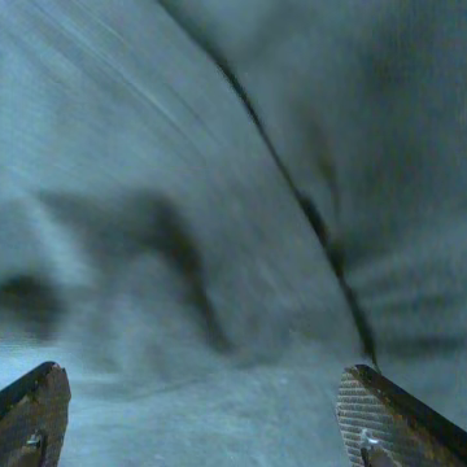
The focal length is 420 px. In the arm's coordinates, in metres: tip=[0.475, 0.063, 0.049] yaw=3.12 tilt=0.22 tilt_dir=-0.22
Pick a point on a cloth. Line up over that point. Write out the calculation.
Cloth: pixel (74, 160)
Where the gripper would land: (238, 272)
Gap right in the image ≈ -0.059 m
Gap up in the image ≈ 0.036 m
Image right, in the arm's axes = (cos(yaw), sin(yaw)) = (cos(3.12), sin(3.12)) = (-1.000, 0.022)
Image up, in the arm's axes = (-sin(yaw), cos(yaw)) = (-0.022, -1.000)
Move = gap right * image right + gap up * image up = -0.059 * (-1.000, 0.022) + 0.036 * (-0.022, -1.000) = (0.058, -0.037) m
Target = tip + move = (0.475, 0.063) + (0.058, -0.037) = (0.533, 0.026) m
Length of the move = sqrt(0.058^2 + (-0.037)^2) = 0.069 m
Lined up to begin with (within 0.02 m)? 0.069 >= 0.02, so no
